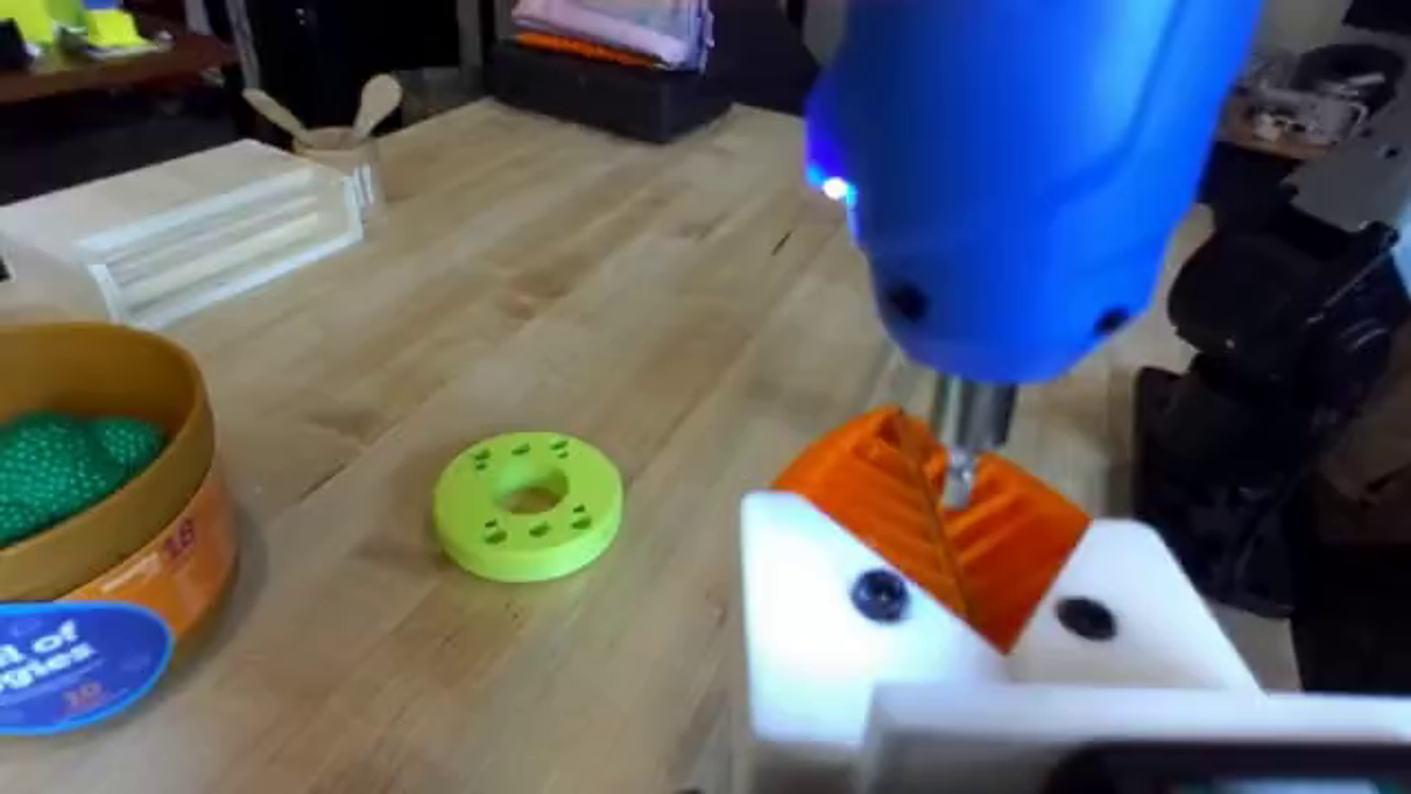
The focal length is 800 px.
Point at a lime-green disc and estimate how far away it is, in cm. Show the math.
Location: (525, 499)
Endpoints: (433, 507), (620, 507)
Size in the image = 620 - 433 = 187 px
True size ≈ 8.9 cm
Distance from the camera = focal length * true size / size in the image = 800 * 8.9 / 187 = 38.1 cm
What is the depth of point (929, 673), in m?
0.107
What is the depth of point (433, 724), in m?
0.317
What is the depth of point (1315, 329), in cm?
37.4
